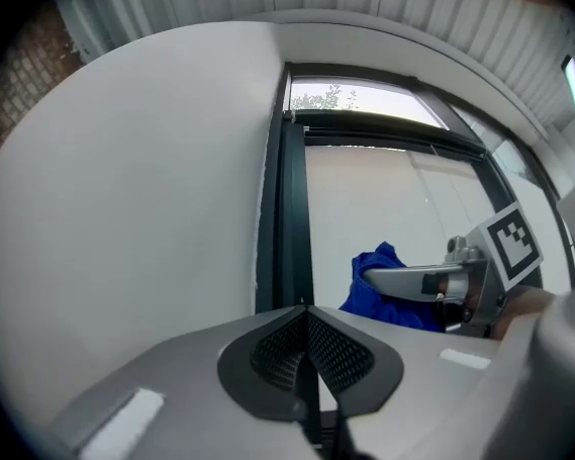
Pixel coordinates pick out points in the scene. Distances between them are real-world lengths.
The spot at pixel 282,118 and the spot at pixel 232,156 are 13 inches apart.
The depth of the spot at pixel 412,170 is 16 inches.
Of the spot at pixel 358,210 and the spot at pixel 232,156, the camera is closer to the spot at pixel 232,156.
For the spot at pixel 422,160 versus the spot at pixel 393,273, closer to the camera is the spot at pixel 393,273.
